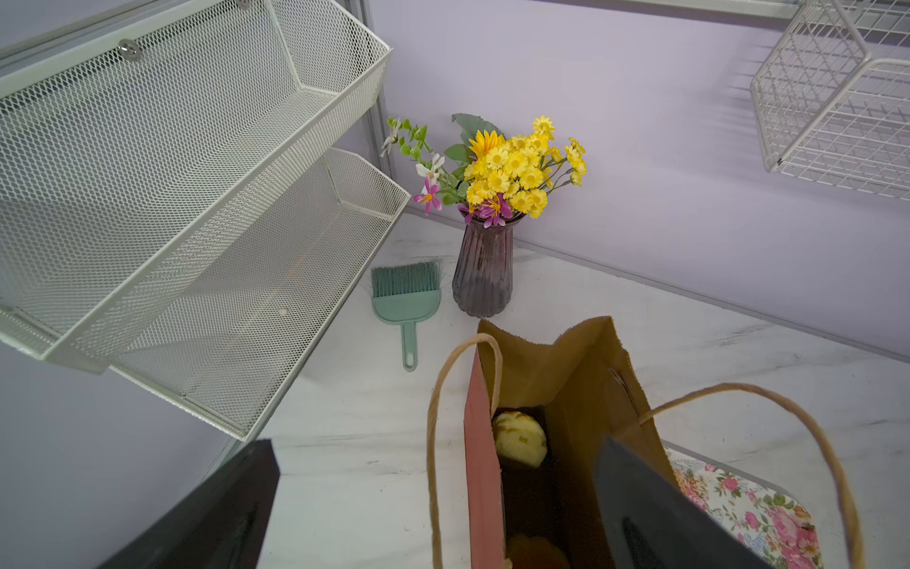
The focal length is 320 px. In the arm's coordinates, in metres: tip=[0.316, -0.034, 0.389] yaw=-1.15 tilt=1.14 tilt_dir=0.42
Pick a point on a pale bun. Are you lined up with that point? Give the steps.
Pale bun: at (519, 437)
Spot straight below the gripper: (448, 529)
Error right in the picture ≈ 0.081 m
Error up in the picture ≈ 0.075 m
Picture right, in the arm's axes = (cos(yaw), sin(yaw)) = (cos(-1.15), sin(-1.15)) = (0.408, -0.913)
Picture up, in the arm's axes = (-sin(yaw), cos(yaw)) = (0.913, 0.408)
Move = error right × picture right + error up × picture up = 0.081 × (0.408, -0.913) + 0.075 × (0.913, 0.408) = (0.102, -0.043) m
New position = tip + move = (0.316, -0.034) + (0.102, -0.043) = (0.418, -0.077) m
Distance to move = √(0.102² + (-0.043)²) = 0.111 m
Lined up (within 0.02 m)? 0.111 ≥ 0.02, so no
